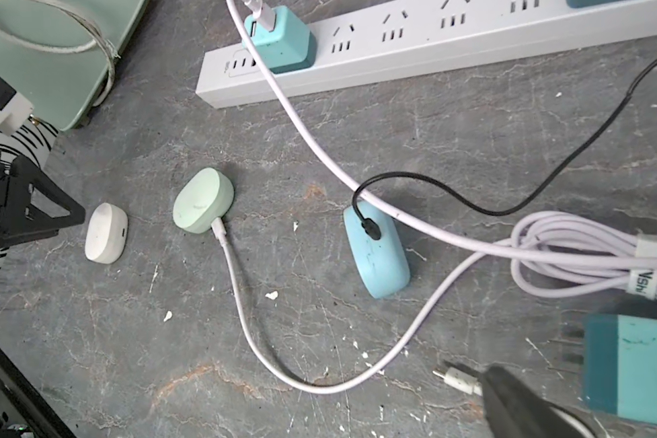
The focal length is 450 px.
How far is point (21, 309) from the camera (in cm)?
50.9
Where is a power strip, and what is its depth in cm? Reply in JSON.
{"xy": [499, 17], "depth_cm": 29.6}
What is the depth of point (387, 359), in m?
0.295
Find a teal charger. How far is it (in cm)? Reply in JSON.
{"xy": [288, 45], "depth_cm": 36.0}
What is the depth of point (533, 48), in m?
0.304
